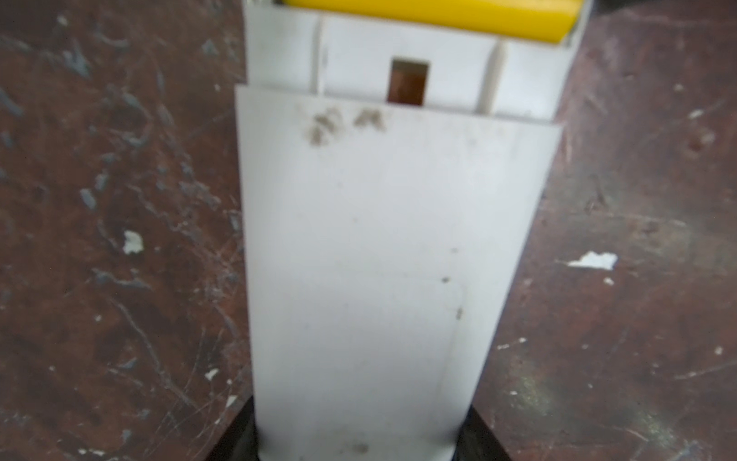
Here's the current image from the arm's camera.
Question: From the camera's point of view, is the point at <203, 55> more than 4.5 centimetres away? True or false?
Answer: true

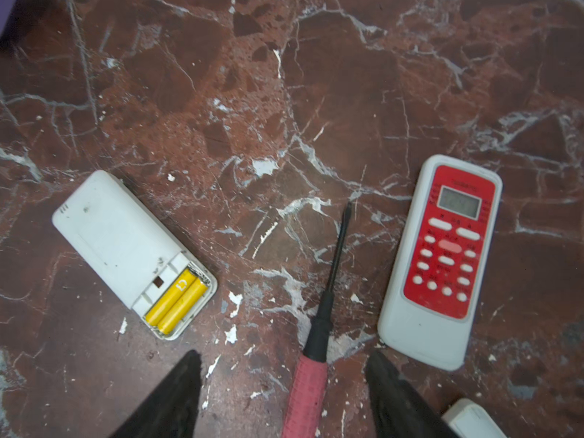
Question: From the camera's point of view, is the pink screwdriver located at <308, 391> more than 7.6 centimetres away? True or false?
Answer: true

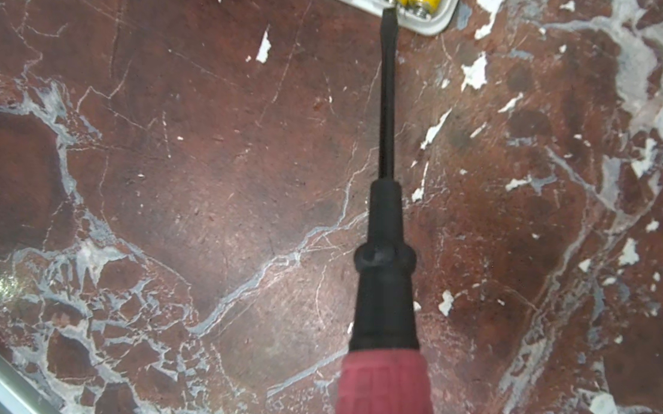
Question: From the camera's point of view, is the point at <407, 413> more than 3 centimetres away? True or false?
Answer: true

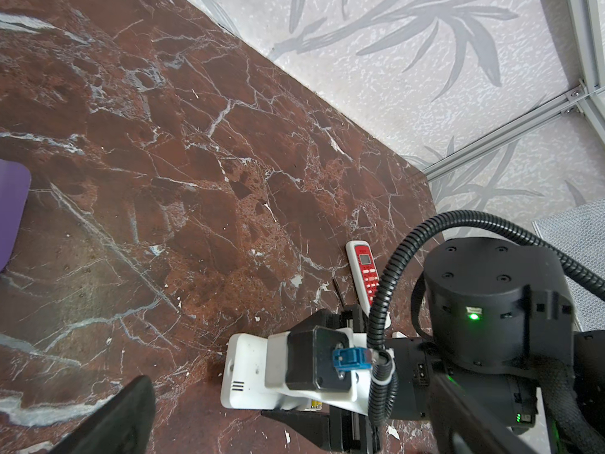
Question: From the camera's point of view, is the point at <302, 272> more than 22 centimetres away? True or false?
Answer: true

